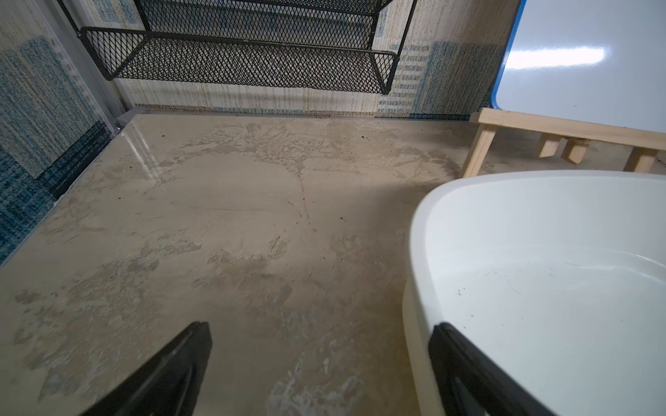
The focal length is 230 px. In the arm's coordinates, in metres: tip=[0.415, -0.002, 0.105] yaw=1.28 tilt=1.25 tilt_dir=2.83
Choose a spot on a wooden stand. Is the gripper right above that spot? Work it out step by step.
Wooden stand: at (579, 132)
Going straight down, the gripper lands at: (316, 379)
Error right in the image ≈ 0.261 m
Error up in the image ≈ 0.182 m
Image right, in the arm's axes = (cos(yaw), sin(yaw)) = (cos(1.28), sin(1.28)) = (0.287, 0.958)
Image up, in the arm's axes = (-sin(yaw), cos(yaw)) = (-0.958, 0.287)
Move = error right × image right + error up × image up = 0.261 × (0.287, 0.958) + 0.182 × (-0.958, 0.287) = (-0.099, 0.302) m
Goal = tip + move = (0.415, -0.002) + (-0.099, 0.302) = (0.316, 0.300) m
Length of the move = √((-0.099)² + 0.302²) = 0.318 m
Lined up (within 0.02 m)? 0.318 ≥ 0.02, so no
